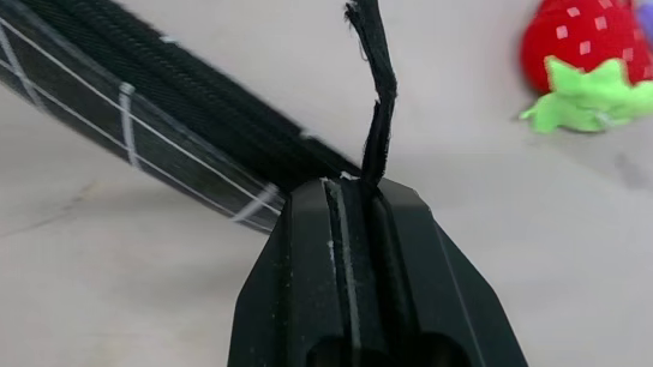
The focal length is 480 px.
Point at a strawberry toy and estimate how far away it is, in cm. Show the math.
Pixel: (586, 53)
Opposite edges: (522, 63), (642, 34)
Apparent size = sqrt((642 - 522)**2 + (63 - 34)**2) = 123 px
Physical size ~ 7.5 cm
Depth = focal length * physical size / apparent size = 480 * 7.5 / 123 = 29.3 cm
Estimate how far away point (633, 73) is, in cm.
28.5
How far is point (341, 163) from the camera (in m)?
0.105
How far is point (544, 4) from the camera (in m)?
0.315
